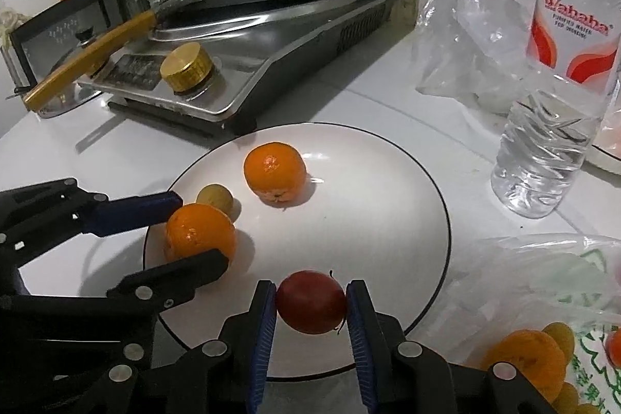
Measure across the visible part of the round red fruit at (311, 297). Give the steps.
True size ≈ 2.5 cm
Opposite edges: (311, 270), (311, 335)
Size in the image = 335 - 270 = 65 px
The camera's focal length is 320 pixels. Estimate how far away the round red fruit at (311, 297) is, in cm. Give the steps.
Distance from the camera = focal length × true size / size in the image = 320 × 2.5 / 65 = 12.3 cm
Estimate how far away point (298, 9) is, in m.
0.271
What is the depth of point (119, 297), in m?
0.102
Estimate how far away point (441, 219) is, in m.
0.162
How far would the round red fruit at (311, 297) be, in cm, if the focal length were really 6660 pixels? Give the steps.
Distance from the camera = focal length × true size / size in the image = 6660 × 2.5 / 65 = 256.2 cm
